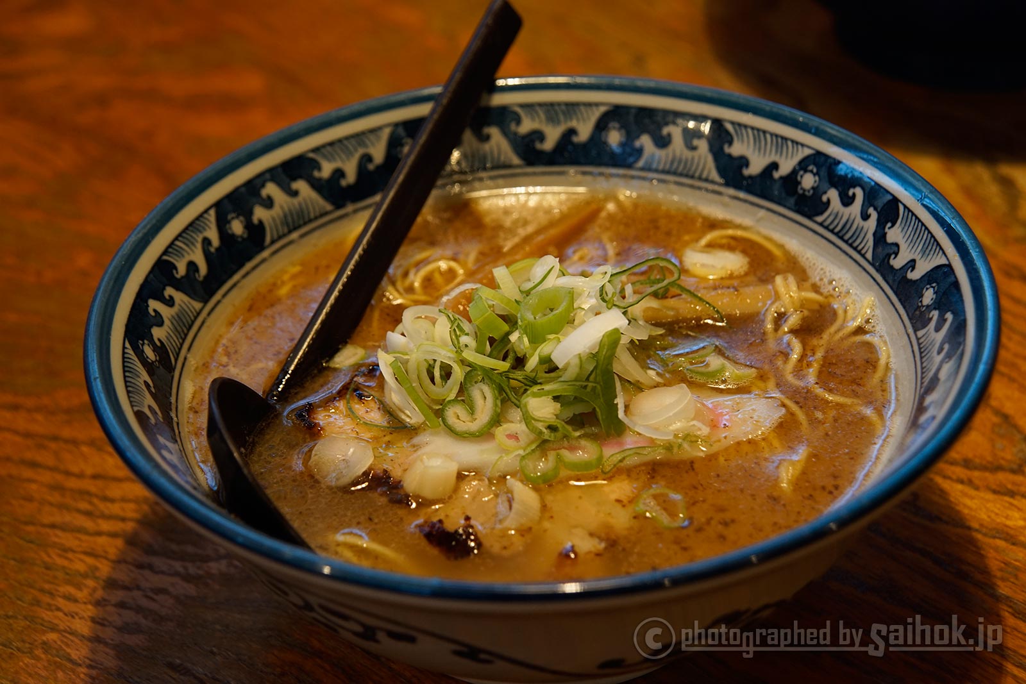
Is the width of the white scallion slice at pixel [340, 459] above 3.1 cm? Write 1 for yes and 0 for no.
0
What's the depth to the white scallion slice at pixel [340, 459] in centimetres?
31.8
